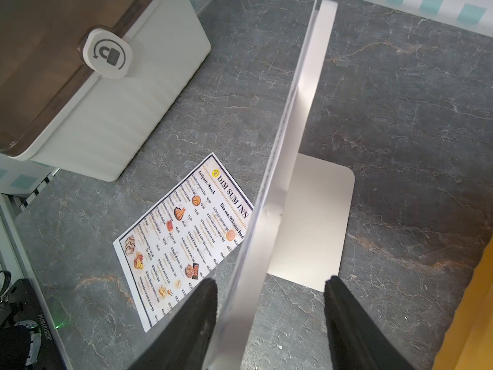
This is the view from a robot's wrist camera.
Sliding the camera sideways to centre the brown lid, which way should it move, right or left? -> Left.
If this photo were mirrored left to right, would the brown lid end up on the right half? -> Yes.
